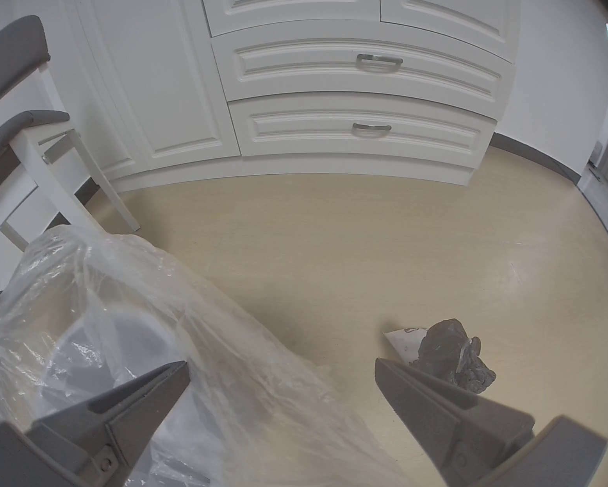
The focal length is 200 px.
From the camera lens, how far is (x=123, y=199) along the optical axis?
69.2 cm

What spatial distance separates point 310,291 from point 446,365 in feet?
0.882

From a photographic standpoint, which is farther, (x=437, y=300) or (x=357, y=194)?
(x=357, y=194)

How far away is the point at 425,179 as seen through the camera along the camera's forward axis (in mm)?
648

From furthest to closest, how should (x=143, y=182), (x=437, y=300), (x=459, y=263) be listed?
1. (x=143, y=182)
2. (x=459, y=263)
3. (x=437, y=300)

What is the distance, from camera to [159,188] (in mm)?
707

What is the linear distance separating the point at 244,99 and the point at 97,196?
1002 mm

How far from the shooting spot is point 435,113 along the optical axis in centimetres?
46.7

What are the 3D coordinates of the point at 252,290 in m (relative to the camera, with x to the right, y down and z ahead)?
(-0.106, 0.097, 0.405)

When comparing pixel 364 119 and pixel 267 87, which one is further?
pixel 364 119

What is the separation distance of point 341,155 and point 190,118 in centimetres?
48.1

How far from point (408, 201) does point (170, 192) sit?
833 millimetres

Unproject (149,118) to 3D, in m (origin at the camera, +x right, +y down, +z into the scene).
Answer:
(-0.486, -0.427, 0.494)

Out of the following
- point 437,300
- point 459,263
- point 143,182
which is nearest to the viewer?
point 437,300

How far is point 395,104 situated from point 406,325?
0.538 metres

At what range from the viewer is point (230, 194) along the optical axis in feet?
2.075

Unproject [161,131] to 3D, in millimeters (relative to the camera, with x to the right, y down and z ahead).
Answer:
(-465, -390, 538)

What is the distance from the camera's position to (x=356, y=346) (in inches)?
12.89

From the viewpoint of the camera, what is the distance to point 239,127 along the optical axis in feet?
1.802

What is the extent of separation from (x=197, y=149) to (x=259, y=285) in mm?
523

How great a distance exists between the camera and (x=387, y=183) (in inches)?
24.92

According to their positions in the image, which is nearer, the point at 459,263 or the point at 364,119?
the point at 459,263

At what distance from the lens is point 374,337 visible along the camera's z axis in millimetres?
336
